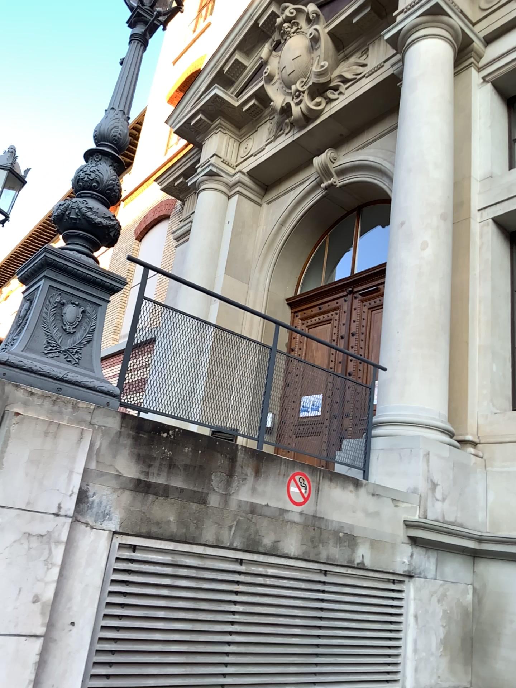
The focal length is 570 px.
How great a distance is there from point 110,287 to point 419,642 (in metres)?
3.13

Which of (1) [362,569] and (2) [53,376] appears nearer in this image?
(2) [53,376]

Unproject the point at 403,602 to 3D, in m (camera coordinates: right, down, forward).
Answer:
(0.99, 1.80, 3.87)

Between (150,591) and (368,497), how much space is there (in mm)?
1643

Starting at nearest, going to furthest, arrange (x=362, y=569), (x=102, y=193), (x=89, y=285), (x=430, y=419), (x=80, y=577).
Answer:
(x=80, y=577), (x=89, y=285), (x=102, y=193), (x=362, y=569), (x=430, y=419)

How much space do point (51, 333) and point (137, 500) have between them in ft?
3.07

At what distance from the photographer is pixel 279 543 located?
3.30m

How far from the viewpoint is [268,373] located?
157 inches

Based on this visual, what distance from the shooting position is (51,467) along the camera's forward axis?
2.43 m

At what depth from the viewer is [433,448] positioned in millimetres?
4375

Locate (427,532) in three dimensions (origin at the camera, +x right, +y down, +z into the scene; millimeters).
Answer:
(1218, 1398, 4086)

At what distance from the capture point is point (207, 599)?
2.95 m

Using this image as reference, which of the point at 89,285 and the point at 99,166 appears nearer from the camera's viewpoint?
the point at 89,285

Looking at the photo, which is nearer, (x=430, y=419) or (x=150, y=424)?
(x=150, y=424)

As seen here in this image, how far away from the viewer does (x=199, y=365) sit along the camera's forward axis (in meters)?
3.63

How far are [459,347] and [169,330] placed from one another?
8.84 ft

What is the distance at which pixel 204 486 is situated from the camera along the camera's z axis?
9.91 ft

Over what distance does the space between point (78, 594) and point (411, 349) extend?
332 centimetres

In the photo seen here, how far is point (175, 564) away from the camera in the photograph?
287 centimetres

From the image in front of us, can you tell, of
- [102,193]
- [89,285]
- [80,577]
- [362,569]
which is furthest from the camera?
[362,569]

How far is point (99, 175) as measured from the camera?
326 cm

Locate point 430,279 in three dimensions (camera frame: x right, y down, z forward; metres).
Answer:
(1.51, -0.50, 4.97)

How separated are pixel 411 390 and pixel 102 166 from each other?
117 inches
